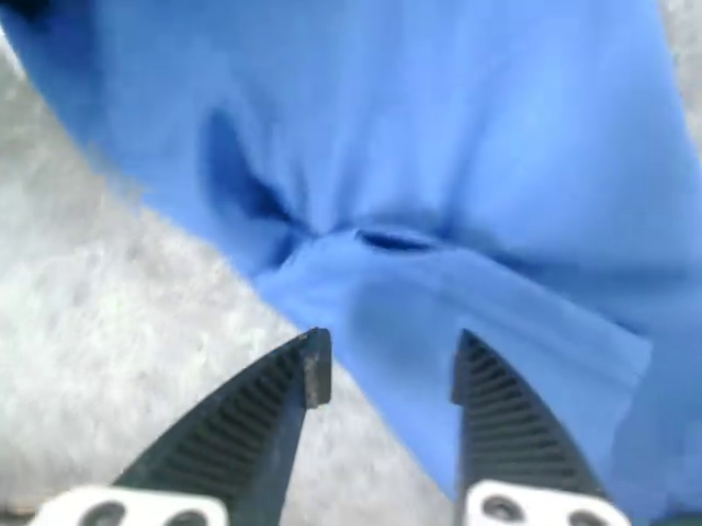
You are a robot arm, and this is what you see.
**depth from camera for the shirt located at (439, 153)
(in centimetres) A rough figure will do.**
15cm

**So how far away from us is the spot at pixel (502, 502) in this picture? (in centimetres) A rough figure will do.**
7cm

**Find the depth of the spot at pixel (70, 387). (in centimetres) A rough figure will do.**
18cm

**The spot at pixel (193, 230) or the spot at pixel (36, 469): which one is farther away from the camera?**
the spot at pixel (36, 469)

**Camera distance of the spot at pixel (429, 23)? (in centimetres) A rough figure will do.**
14cm

